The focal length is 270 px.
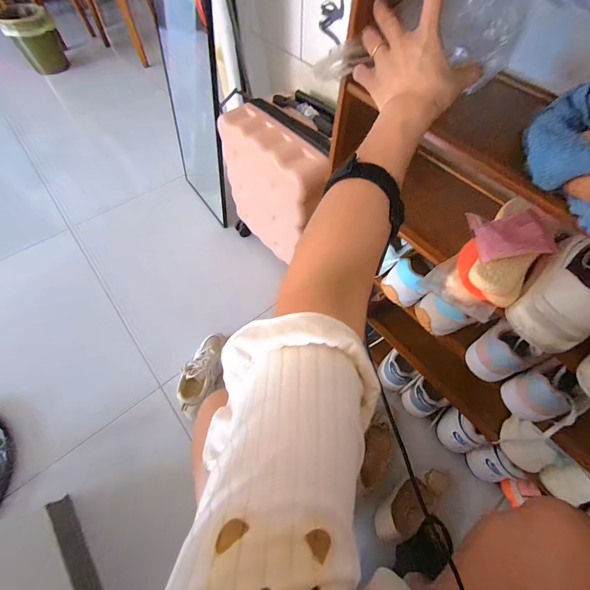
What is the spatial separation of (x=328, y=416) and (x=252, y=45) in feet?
3.993

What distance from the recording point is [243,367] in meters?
0.175

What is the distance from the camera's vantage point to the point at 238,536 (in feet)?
0.330

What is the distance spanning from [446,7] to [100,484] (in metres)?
1.168

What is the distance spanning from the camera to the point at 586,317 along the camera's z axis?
31.0cm

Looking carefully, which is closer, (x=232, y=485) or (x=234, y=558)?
(x=234, y=558)

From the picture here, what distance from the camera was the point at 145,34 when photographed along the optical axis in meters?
1.620

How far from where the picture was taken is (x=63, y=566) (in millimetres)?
615

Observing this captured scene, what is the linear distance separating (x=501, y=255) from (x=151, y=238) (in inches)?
61.48

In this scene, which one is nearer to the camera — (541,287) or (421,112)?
(421,112)

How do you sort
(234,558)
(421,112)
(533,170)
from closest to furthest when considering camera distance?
(234,558), (421,112), (533,170)

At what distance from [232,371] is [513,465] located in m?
0.724

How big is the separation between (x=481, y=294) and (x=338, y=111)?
345 mm

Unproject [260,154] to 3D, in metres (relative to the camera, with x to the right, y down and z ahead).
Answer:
(-0.084, -0.344, 0.668)

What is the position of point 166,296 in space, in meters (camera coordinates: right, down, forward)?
(-0.687, 0.008, 1.447)

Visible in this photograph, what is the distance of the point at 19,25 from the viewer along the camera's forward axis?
154.0cm

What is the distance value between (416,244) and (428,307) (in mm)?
141

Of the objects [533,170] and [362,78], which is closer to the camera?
[533,170]

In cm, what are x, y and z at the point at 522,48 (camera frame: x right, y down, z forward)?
(40.1, -43.4, 47.8)

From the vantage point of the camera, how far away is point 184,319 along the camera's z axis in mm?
1447

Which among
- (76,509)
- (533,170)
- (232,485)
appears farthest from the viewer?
(76,509)

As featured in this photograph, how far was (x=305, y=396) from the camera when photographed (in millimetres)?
137

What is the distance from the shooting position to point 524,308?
0.360 m
